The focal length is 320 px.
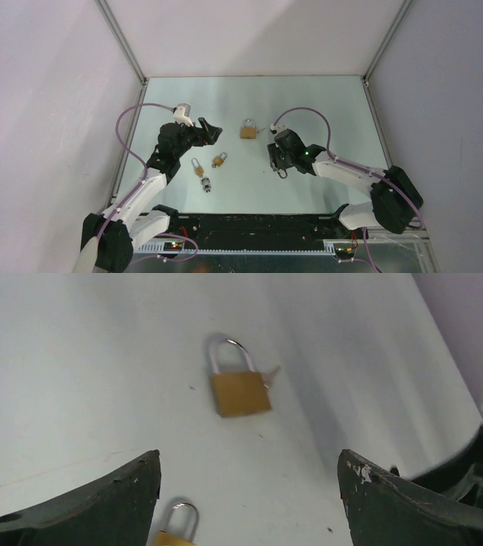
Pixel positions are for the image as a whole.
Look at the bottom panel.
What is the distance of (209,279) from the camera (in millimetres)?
428

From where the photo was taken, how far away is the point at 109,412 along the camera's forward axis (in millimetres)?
305

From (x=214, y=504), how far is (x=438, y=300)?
0.753 m

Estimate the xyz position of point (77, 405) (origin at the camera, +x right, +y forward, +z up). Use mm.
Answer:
(-148, 294, 4)

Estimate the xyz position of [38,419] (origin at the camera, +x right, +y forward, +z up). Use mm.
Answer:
(-172, 276, -9)

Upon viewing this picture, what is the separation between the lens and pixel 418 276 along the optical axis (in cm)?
78.8

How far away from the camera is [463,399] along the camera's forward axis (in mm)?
655

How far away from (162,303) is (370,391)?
34.0cm

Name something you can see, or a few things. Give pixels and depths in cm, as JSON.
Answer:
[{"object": "brass padlock", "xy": [239, 390], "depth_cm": 36.6}]

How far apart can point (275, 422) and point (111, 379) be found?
19.1 cm

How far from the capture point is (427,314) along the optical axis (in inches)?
28.11

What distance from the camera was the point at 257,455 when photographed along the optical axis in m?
0.365

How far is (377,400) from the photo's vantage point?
0.509 meters

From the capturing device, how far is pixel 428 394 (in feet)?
1.941

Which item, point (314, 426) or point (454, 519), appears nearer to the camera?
point (454, 519)

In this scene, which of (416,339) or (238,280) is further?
(416,339)

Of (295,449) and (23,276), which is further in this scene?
(295,449)

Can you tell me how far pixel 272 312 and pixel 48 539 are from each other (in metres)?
0.440
